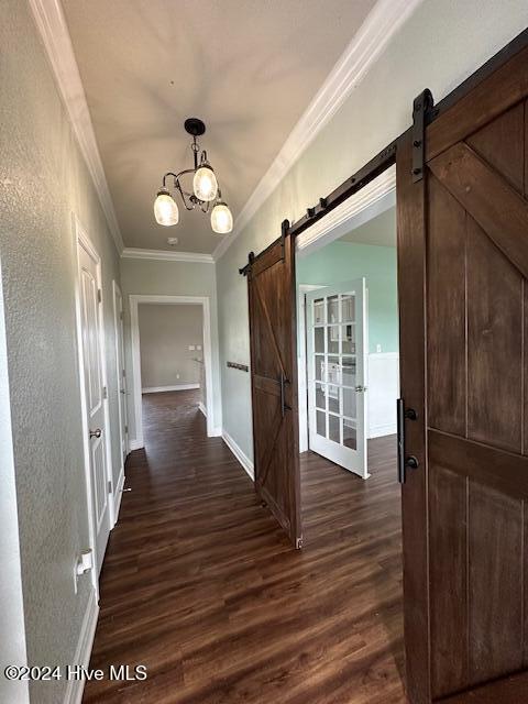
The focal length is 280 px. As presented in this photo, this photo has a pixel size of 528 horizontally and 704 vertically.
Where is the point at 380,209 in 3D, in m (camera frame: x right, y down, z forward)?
(0.56, -0.68, 1.37)

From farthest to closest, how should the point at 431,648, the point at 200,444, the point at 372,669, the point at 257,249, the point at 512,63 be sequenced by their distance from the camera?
1. the point at 200,444
2. the point at 257,249
3. the point at 372,669
4. the point at 431,648
5. the point at 512,63

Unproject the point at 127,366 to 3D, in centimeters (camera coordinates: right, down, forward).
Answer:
(-192, 21, 398)

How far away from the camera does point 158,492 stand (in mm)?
2828

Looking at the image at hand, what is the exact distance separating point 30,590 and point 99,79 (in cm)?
208

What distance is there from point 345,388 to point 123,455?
2.70m

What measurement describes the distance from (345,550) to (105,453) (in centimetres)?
188

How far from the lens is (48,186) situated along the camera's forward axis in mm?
1155

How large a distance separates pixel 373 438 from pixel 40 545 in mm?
3910

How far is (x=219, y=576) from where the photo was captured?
5.84ft

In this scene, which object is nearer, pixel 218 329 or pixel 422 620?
pixel 422 620

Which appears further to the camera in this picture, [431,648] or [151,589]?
[151,589]

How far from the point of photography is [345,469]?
10.2 feet

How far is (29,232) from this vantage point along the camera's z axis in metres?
0.94

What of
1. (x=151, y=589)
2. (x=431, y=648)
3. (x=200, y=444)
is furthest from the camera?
(x=200, y=444)

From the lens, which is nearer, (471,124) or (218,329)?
(471,124)

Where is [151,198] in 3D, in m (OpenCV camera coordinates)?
(-1.02, -1.39, 2.57)

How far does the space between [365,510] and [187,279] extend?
11.9 feet

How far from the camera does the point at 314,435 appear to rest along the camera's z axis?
143 inches

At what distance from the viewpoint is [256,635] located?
1.42 meters

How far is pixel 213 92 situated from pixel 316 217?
813 mm

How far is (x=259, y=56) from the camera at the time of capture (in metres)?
1.30

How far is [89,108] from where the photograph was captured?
1.55 metres
